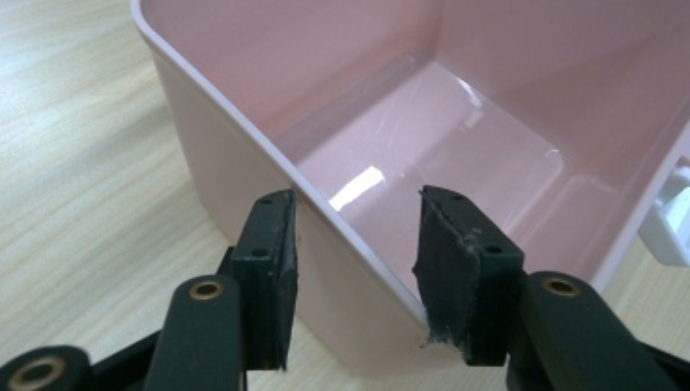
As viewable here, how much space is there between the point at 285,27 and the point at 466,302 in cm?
18.0

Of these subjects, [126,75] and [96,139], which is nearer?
[96,139]

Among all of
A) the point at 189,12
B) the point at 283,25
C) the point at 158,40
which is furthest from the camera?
the point at 283,25

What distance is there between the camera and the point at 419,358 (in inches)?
4.00

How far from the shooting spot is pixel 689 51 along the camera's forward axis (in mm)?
201

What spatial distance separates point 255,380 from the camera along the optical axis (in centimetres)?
18.9

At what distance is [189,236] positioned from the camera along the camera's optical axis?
22.0cm

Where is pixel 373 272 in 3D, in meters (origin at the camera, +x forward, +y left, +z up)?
(0.091, -0.006, -0.017)

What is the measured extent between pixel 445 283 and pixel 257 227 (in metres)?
0.04

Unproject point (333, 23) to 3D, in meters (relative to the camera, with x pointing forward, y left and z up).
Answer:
(0.234, 0.007, 0.100)

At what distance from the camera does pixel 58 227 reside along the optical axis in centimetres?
21.1

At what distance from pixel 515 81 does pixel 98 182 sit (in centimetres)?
26.9

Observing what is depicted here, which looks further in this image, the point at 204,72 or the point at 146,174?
the point at 146,174

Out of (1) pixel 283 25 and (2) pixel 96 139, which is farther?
(2) pixel 96 139

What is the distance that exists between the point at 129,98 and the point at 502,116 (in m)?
0.26

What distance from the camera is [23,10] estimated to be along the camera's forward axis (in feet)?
0.94

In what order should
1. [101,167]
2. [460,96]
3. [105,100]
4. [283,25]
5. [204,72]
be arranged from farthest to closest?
[460,96] → [105,100] → [101,167] → [283,25] → [204,72]

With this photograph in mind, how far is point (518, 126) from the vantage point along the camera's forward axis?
0.29 metres

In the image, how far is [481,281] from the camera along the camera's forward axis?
73 millimetres

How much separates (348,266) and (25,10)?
1.114 ft

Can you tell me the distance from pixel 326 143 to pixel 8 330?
193 millimetres

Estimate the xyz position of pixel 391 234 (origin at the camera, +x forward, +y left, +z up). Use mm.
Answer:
(237, -27, -23)

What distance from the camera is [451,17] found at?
0.28m
